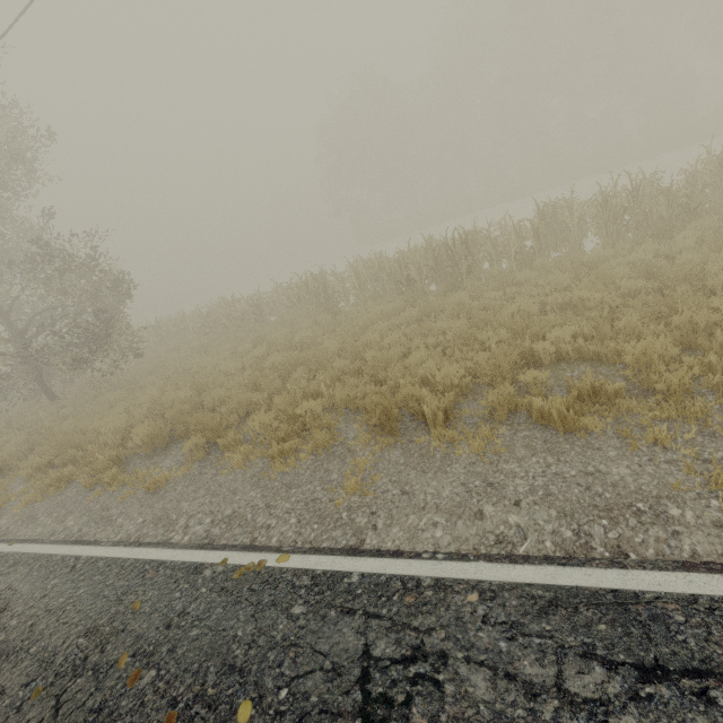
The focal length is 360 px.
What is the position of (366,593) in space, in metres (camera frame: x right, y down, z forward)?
(0.05, 2.07, 3.23)

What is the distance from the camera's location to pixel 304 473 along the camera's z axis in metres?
5.49

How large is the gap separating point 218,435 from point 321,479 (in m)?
3.19

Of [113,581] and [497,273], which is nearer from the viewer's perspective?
[113,581]

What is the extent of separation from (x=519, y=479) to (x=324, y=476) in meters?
2.63

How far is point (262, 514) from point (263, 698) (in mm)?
2373

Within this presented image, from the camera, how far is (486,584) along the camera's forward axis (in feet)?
9.70

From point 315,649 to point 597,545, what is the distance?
2488 mm

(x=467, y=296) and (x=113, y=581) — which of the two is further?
(x=467, y=296)

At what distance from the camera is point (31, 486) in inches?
348

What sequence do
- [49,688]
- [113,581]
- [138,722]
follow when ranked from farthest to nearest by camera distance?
[113,581] → [49,688] → [138,722]

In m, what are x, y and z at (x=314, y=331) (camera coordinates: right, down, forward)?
(-1.59, -1.02, 12.26)

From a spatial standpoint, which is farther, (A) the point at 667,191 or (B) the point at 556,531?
(A) the point at 667,191

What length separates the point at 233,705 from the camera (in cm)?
273

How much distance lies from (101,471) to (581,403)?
30.1ft

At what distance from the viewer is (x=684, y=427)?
3.88 m

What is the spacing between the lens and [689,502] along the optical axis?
10.4 ft

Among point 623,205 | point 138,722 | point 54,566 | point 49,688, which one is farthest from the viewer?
point 623,205

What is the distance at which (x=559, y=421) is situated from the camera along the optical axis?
438 centimetres

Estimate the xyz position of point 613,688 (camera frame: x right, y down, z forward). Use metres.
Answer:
(1.49, 1.93, 2.13)

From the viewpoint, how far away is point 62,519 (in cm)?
682
